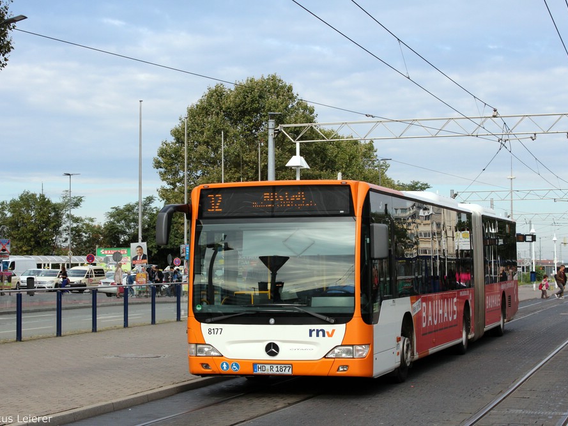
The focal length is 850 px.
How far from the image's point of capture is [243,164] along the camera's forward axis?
62045 mm

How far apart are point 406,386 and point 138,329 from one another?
10650mm

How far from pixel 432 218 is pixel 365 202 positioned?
3.89m

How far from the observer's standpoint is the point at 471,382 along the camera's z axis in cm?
1204

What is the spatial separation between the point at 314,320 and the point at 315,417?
140cm

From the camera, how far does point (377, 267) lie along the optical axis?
1088cm

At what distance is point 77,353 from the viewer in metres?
15.2

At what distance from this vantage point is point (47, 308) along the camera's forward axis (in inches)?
709

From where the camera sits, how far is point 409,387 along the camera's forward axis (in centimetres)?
1152

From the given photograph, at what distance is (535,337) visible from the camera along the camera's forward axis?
1994cm

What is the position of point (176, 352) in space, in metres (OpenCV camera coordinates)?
(-1.96, 2.54, 15.43)

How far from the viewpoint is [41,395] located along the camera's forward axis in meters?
10.1

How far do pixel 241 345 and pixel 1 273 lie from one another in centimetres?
3794

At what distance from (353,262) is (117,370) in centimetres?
446

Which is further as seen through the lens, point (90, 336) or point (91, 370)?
point (90, 336)

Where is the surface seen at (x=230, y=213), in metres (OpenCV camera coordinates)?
(-0.68, 0.00, 10.89)

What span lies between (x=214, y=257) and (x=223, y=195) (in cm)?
85

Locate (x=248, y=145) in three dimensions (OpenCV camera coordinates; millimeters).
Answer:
(-2625, -5060, 63297)

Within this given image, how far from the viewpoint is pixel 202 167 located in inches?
2517

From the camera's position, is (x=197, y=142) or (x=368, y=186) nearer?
(x=368, y=186)

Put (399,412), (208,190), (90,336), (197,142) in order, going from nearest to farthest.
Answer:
(399,412) < (208,190) < (90,336) < (197,142)

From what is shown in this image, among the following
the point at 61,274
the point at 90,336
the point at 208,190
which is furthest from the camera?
the point at 61,274

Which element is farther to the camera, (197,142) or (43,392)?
(197,142)
